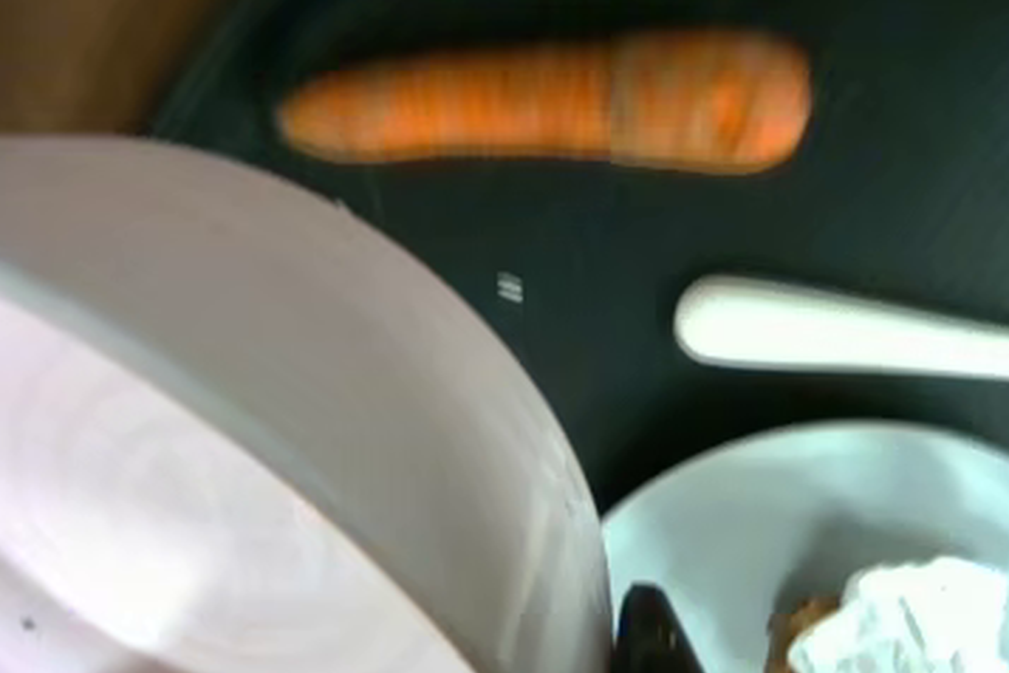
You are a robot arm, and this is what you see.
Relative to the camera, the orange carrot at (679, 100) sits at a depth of 212 mm.
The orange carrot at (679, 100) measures 26 mm across.
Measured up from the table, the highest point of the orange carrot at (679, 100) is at 34 mm.
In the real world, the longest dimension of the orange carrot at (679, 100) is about 129 mm.
